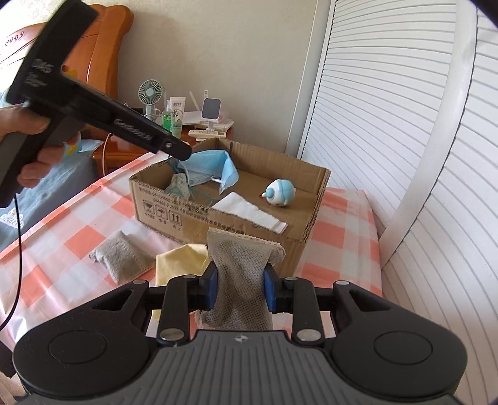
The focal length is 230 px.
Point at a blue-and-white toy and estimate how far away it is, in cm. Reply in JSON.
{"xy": [280, 192], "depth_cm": 37.7}
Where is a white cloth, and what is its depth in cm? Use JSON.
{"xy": [234, 204], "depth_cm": 36.9}
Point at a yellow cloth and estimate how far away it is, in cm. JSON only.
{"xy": [189, 259], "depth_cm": 27.9}
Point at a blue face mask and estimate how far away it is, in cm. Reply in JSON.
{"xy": [204, 166], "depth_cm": 42.1}
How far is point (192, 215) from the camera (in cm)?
28.4
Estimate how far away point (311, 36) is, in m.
0.766
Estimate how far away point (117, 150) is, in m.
0.690
